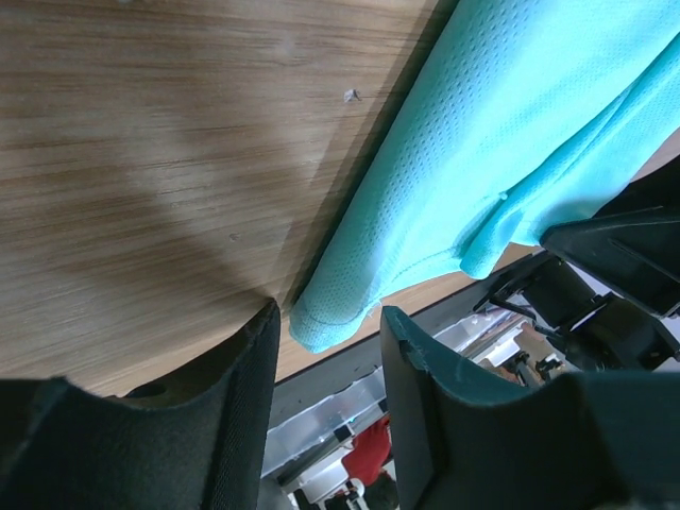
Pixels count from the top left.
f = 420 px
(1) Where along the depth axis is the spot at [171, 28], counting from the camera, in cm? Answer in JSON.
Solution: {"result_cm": 5}
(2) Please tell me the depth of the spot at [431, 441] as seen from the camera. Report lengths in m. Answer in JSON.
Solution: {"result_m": 0.07}
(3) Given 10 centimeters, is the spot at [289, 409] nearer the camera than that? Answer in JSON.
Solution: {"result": false}
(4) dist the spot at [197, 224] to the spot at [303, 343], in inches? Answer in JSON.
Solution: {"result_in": 3}
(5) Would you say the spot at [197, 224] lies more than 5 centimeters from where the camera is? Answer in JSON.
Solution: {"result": true}
